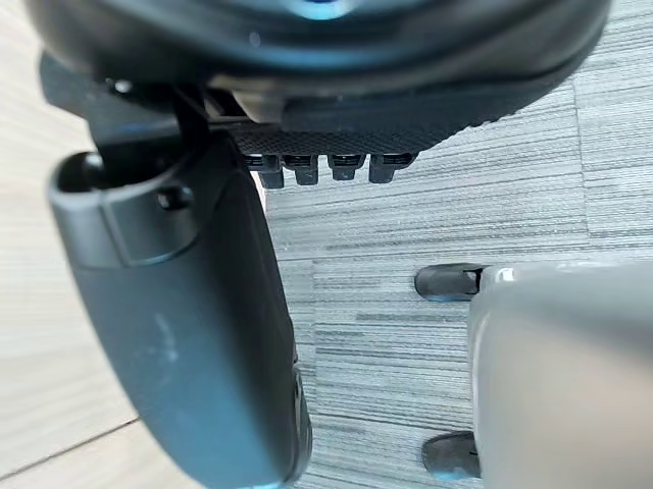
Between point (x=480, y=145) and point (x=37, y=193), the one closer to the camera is point (x=37, y=193).
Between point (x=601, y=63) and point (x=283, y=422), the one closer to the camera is point (x=283, y=422).
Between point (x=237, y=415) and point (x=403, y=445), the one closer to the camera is point (x=237, y=415).
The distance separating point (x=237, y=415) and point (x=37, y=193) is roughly 36 centimeters.
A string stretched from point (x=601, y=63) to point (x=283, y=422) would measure 73 centimeters.
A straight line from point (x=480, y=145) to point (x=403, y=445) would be 57 centimeters long.
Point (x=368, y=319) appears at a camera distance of 62 centimeters.
